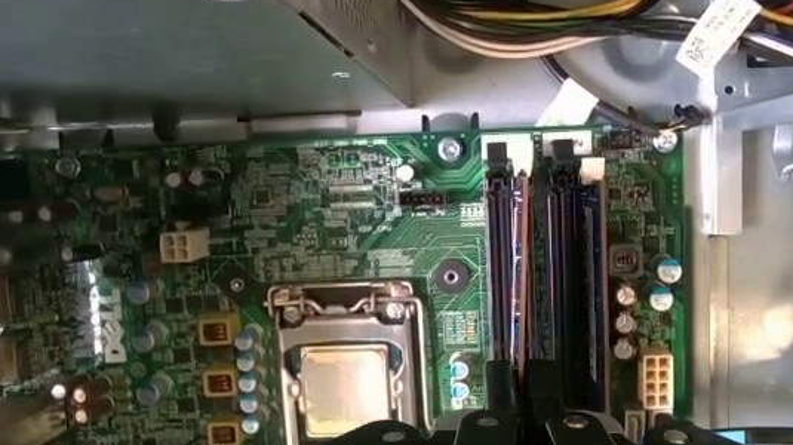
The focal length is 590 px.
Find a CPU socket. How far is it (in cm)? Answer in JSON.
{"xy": [353, 343], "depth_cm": 20.0}
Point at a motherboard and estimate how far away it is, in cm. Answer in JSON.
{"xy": [223, 306], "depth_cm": 20.4}
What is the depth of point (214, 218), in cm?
20.2
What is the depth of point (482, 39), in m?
0.188
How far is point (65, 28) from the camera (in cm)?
8.2
